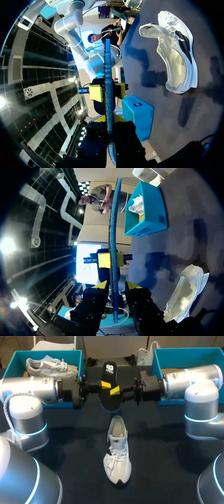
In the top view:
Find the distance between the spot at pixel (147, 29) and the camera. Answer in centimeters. Roughly 12.6 cm.
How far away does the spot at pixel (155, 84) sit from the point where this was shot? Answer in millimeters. Approximately 356 mm.
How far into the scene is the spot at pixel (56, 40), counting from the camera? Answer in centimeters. It's about 337.7 cm away.
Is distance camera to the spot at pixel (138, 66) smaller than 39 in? Yes
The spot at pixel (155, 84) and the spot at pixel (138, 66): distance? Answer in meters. The distance is about 0.238 m.
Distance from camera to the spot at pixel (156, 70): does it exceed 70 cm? No
